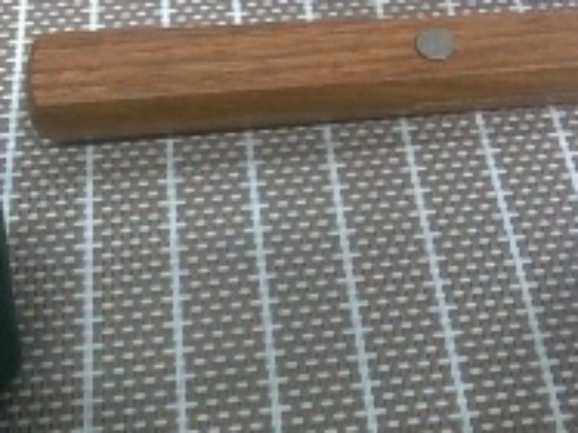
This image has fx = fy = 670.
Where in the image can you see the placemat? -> column 276, row 307
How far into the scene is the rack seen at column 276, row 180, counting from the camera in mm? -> rack not visible
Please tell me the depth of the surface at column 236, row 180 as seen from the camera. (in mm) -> 104
